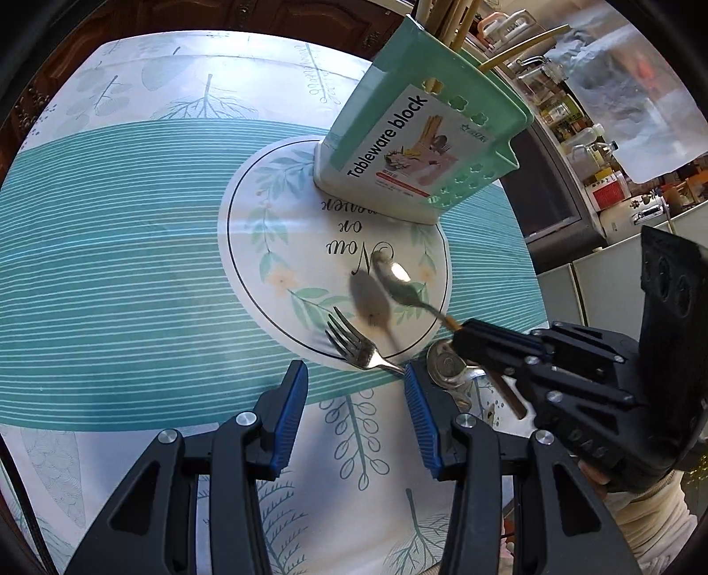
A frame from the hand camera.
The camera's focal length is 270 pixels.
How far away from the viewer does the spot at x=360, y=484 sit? It's about 15.2 centimetres away.
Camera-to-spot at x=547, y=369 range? I'd estimate 10.4 centimetres.
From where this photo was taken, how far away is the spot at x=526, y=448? I'd estimate 6.2 centimetres.
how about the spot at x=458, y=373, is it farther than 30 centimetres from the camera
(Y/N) N.
